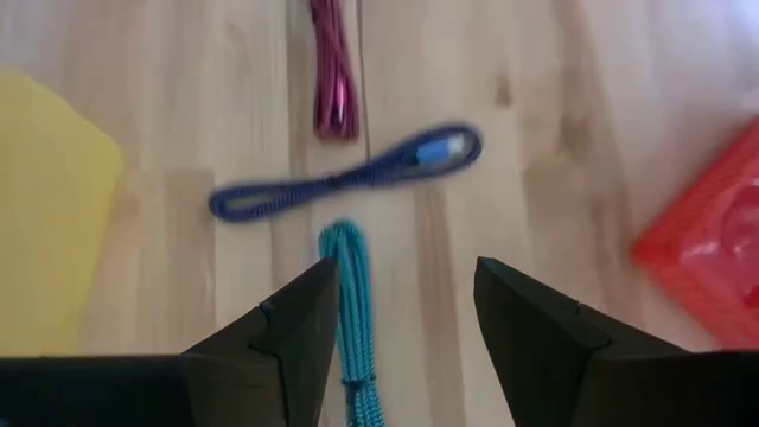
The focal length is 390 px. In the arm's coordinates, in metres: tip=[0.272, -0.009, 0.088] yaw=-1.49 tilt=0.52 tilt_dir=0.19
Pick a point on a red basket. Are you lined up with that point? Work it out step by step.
Red basket: at (712, 248)
Where the gripper would land: (408, 274)
Error right in the image: about 0.153 m
Error up in the image: about 0.013 m
Image right, in the arm's axes = (cos(yaw), sin(yaw)) = (cos(-1.49), sin(-1.49)) = (0.081, -0.997)
Image up, in the arm's axes = (-sin(yaw), cos(yaw)) = (0.997, 0.081)
Move = error right * image right + error up * image up = 0.153 * (0.081, -0.997) + 0.013 * (0.997, 0.081) = (0.025, -0.151) m
Goal = tip + move = (0.272, -0.009) + (0.025, -0.151) = (0.297, -0.160) m
Distance to move = sqrt(0.025^2 + (-0.151)^2) = 0.153 m
Lined up (within 0.02 m)? 0.153 >= 0.02, so no
